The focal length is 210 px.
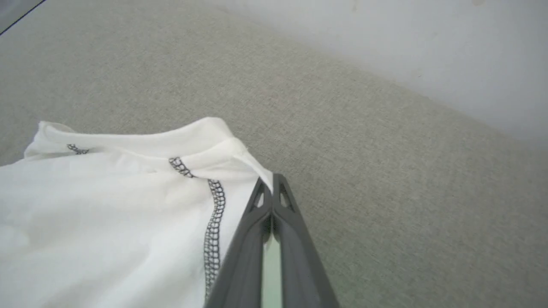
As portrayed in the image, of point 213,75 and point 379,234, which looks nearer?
point 379,234

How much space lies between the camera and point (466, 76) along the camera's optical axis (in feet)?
0.850

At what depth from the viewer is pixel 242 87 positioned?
0.228 meters

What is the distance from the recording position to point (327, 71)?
247 millimetres

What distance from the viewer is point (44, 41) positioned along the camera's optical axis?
11.10 inches

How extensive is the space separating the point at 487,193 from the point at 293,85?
20.5 cm

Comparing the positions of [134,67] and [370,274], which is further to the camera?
[134,67]

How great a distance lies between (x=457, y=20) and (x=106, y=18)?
0.459m

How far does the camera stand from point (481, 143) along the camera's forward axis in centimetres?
20.4

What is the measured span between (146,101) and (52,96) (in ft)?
0.387

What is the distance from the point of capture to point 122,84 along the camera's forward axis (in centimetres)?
23.1

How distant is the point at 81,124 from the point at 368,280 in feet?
0.954

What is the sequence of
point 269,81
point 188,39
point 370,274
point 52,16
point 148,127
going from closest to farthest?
point 370,274 < point 148,127 < point 269,81 < point 188,39 < point 52,16

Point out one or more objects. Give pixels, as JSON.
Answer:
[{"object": "garment", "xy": [107, 205]}]

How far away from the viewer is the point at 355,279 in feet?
0.478

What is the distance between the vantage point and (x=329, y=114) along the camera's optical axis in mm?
212

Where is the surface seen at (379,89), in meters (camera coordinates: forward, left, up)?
(0.235, -0.120, 0.071)

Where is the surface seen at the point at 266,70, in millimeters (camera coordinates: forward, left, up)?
(243, 7, 95)
